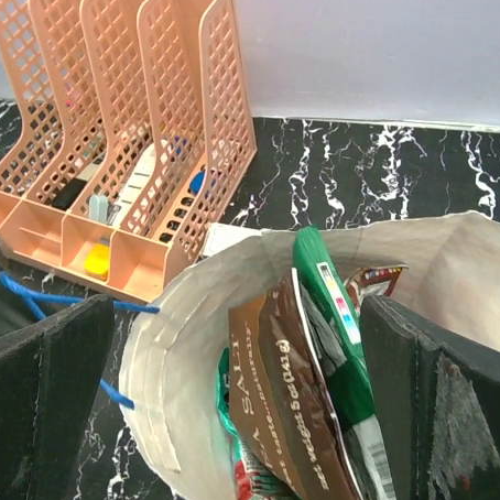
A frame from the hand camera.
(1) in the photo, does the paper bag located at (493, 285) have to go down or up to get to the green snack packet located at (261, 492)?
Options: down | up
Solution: down
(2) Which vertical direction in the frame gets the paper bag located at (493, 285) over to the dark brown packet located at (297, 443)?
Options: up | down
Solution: down
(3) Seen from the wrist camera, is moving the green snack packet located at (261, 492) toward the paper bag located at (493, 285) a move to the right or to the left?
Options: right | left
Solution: right
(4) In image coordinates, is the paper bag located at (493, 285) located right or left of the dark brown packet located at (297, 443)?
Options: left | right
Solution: right
